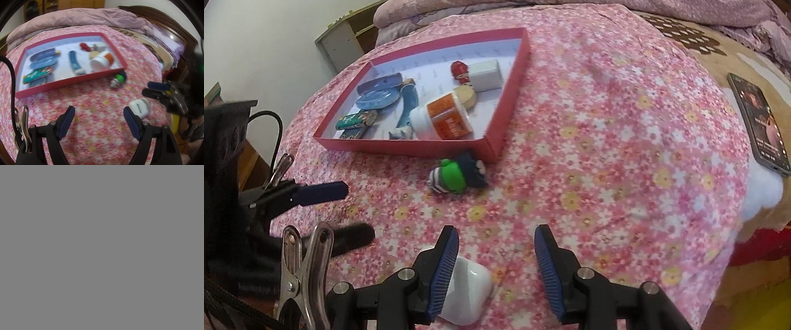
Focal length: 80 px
1. What depth does the camera see the white earbud case at (139, 109) at?
13.8 cm
2. am i right that the point at (33, 64) is further from camera than the point at (112, 151)
yes
3. I want to know how far the orange label at (109, 58) is from the camera.
15.6 cm
4. Report the depth value at the red tray at (71, 81).
13.9 cm
5. Compute the norm of the vector from the white earbud case at (139, 109) to the orange label at (109, 58).
12.3 cm
6. Give me the depth of the point at (88, 61).
19.2 cm
7. At what distance from the camera does the point at (86, 106) appear?
14.2 cm
8. What's the range from the camera to the point at (87, 139)?
10.9 cm
